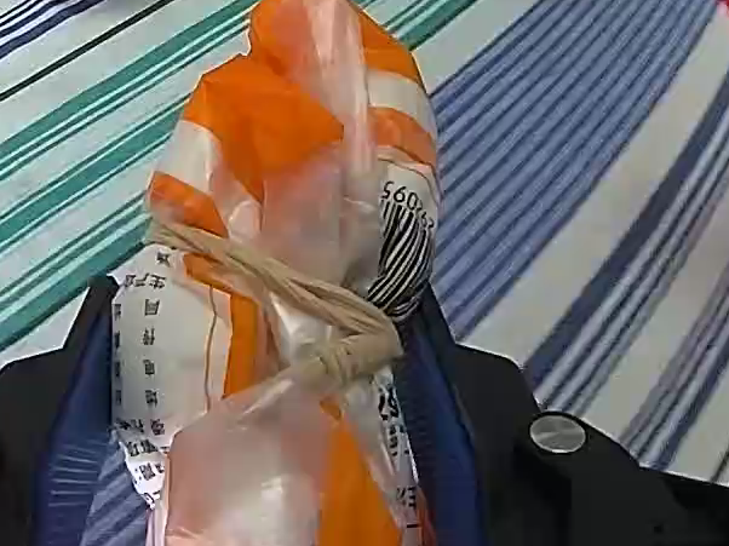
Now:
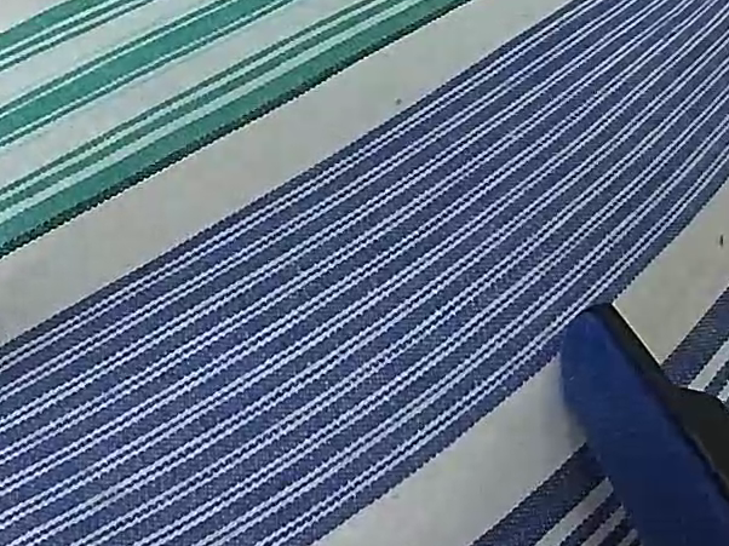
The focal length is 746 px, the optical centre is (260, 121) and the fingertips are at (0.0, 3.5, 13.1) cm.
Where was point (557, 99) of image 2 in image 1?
[463, 138]
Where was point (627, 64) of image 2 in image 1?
[517, 103]
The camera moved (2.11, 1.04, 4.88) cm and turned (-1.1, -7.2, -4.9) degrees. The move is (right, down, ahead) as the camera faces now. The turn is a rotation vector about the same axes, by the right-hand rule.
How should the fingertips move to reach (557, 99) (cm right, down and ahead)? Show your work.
Match in image 1: (463, 138)
Lens distortion: large, but it has little effect on this depth
Without the rotation = (463, 138) rotated by (1.1, 7.2, 4.9) degrees = (566, 146)
Disparity in y = 146 − 99 = 47 px
Pixels from centre = 146 − 121 = 25 px
Depth = (focal length × move down − pixels from centre × move ahead) / disparity = (746 × 1.04 − 25 × 4.88) / 47 = (775.84 − 122) / 47 = 653.84 / 47 = 13.9 cm
Right of the camera ≈ 5.9 cm
Down from the camera ≈ -0.4 cm
Offset = (right, down, depth) − fingertips = (5.9, -0.4, 13.9) − (0.0, 3.5, 13.1) = (5.9, -3.9, 0.8) cm
Between the fingers? no
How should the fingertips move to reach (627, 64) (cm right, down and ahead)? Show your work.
Match in image 1: (517, 103)
Lens distortion: too large to triangulate
Estimated depth ≈ 14.6 cm
Right of the camera ≈ 7.9 cm
Down from the camera ≈ -1.2 cm
Offset = (right, down, depth) − fingertips = (7.9, -1.2, 14.6) − (0.0, 3.5, 13.1) = (7.9, -4.7, 1.5) cm
Between the fingers? no
